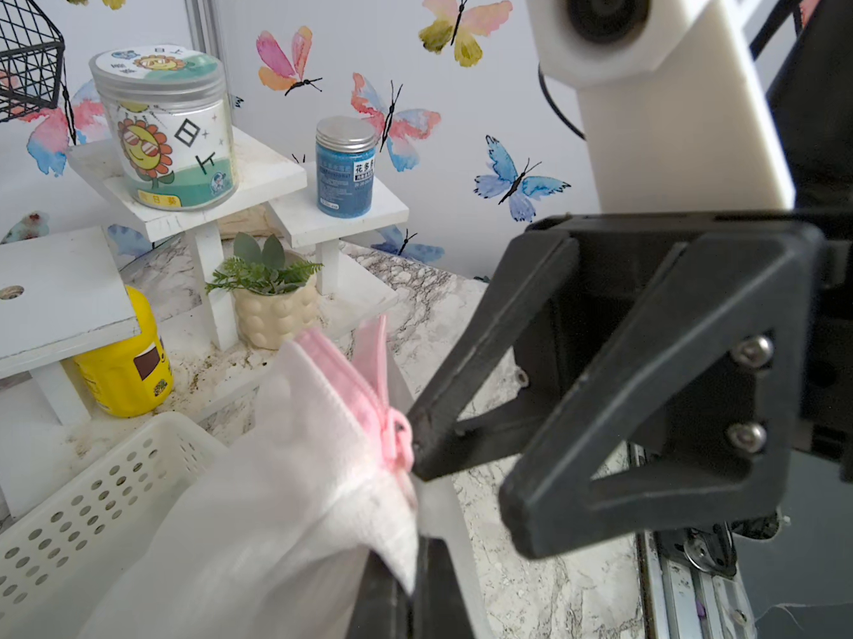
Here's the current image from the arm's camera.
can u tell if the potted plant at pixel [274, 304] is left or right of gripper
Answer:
left
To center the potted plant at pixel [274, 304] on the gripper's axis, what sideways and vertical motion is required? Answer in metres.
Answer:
left: 0.145 m, down: 0.119 m
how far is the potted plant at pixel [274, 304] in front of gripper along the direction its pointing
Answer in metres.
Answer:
0.375 m
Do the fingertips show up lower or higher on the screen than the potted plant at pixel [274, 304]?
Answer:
lower
